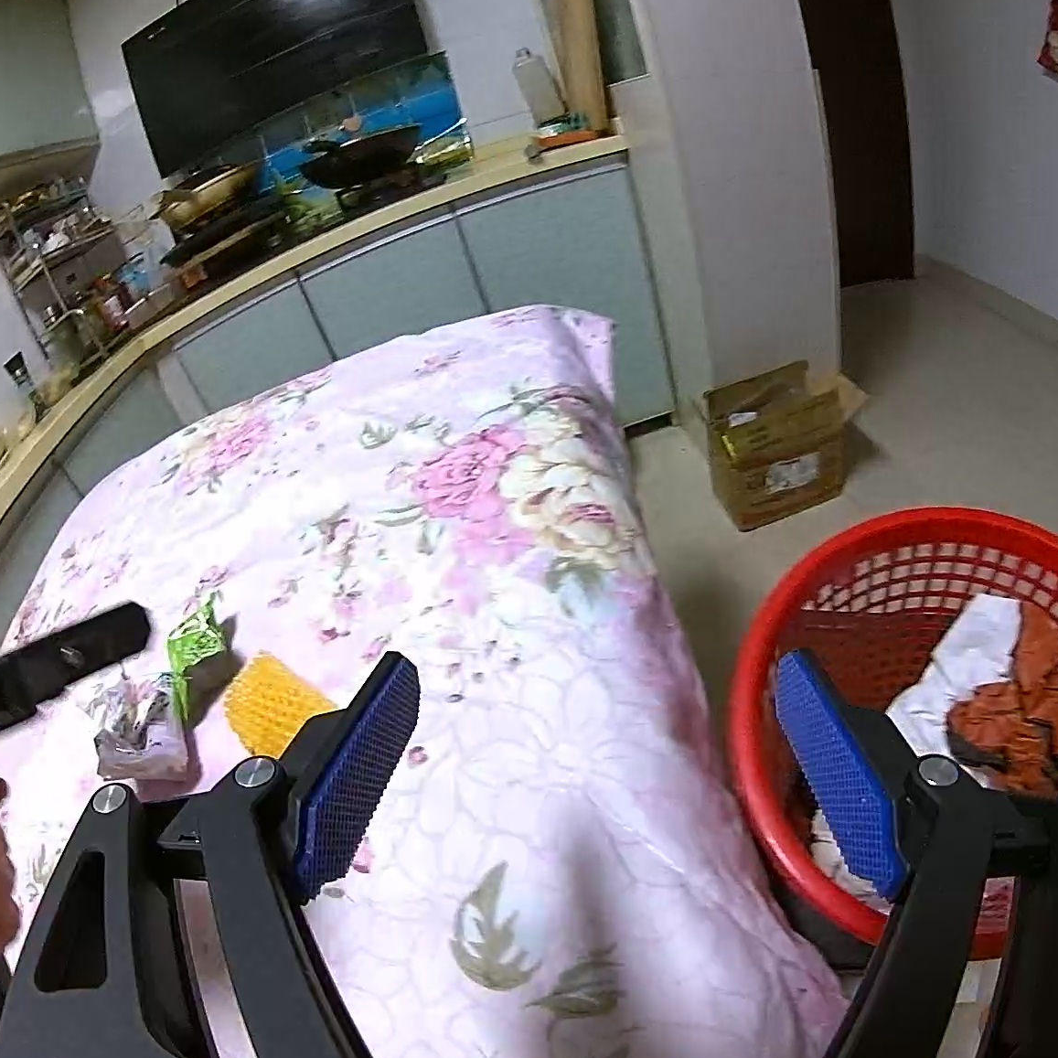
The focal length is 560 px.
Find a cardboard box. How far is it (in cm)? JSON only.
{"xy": [777, 428], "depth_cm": 103.0}
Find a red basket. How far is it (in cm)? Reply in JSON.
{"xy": [874, 598], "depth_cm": 26.3}
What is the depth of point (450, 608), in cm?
24.3
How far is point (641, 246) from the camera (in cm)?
115.6
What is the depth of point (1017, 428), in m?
1.182
